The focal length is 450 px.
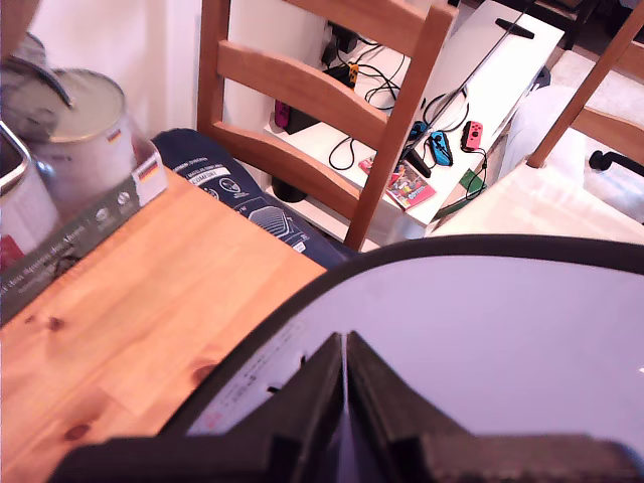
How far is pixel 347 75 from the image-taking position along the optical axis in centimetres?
121.6

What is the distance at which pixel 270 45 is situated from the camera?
0.972m

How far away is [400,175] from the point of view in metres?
1.054

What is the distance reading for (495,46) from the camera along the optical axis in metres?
1.531

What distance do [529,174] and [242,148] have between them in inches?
25.27

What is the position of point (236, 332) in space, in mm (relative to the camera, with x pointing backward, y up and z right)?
(-435, -88, -85)

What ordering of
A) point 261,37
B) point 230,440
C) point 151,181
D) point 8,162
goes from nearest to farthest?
point 230,440
point 8,162
point 151,181
point 261,37

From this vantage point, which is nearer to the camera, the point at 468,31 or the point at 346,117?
the point at 346,117

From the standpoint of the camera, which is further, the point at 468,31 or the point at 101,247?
the point at 468,31

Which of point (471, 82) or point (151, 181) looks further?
point (471, 82)

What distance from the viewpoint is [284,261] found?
49.7cm

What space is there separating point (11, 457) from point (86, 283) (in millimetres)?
156

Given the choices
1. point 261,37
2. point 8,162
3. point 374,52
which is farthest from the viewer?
point 374,52

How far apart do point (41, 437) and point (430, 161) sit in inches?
37.57

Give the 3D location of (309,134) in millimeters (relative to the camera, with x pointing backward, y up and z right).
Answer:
(-1127, 263, -40)

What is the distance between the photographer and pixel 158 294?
0.444 metres

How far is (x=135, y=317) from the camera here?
42.6 centimetres

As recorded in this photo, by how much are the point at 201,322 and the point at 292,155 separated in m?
0.376

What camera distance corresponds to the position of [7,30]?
0.275 meters

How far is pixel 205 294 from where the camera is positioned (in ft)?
1.487

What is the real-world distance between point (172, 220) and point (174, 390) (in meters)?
0.188

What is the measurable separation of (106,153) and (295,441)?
15.87 inches

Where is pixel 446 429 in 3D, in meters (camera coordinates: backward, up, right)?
(-0.080, -0.033, 0.021)
